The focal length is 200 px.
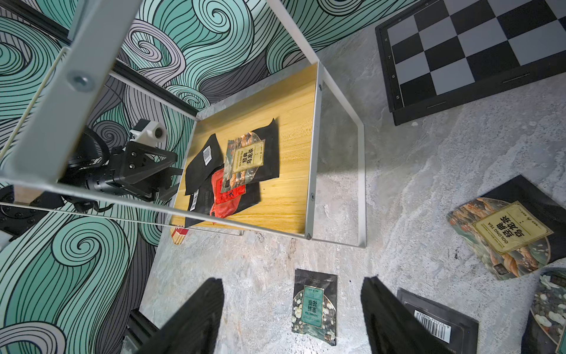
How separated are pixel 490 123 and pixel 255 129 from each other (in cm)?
30.5

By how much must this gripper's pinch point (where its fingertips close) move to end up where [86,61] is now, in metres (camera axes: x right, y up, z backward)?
(-0.081, 0.092, 0.017)

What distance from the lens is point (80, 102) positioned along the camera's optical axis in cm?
7.6

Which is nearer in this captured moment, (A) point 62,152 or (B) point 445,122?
(A) point 62,152

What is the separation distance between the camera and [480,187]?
0.797 ft

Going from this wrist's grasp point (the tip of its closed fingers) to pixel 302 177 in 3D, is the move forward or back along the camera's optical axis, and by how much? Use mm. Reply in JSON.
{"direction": "forward", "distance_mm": 112}

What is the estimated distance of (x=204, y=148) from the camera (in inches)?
13.55

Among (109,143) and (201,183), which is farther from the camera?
(109,143)

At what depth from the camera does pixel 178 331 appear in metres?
0.065

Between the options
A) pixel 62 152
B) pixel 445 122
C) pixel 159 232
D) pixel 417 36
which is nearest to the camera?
pixel 62 152

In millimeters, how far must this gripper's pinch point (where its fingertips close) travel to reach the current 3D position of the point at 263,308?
339

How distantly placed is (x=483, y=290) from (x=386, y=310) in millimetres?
239

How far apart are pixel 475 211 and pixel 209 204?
340 mm

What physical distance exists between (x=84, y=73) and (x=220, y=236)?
0.474 metres

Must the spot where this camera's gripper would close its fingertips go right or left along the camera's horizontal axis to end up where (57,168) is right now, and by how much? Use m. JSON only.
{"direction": "left", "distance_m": 0.083}

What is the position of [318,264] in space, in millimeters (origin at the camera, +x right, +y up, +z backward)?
(52, -141, -337)

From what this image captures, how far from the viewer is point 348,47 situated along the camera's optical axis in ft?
1.433

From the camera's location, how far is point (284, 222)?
0.667 ft

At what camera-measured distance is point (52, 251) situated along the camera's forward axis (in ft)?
1.789

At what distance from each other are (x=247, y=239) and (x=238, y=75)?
497 millimetres

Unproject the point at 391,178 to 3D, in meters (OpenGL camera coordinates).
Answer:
(0.159, -0.006, -0.307)

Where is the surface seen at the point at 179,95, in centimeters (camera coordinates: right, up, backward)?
(-43.5, 29.6, -79.4)

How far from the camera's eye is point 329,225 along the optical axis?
345 mm

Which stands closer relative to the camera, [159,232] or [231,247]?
[231,247]

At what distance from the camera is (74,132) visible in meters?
0.075

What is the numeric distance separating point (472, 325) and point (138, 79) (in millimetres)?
1012

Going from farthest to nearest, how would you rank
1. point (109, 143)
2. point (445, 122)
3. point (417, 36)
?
point (109, 143) → point (417, 36) → point (445, 122)
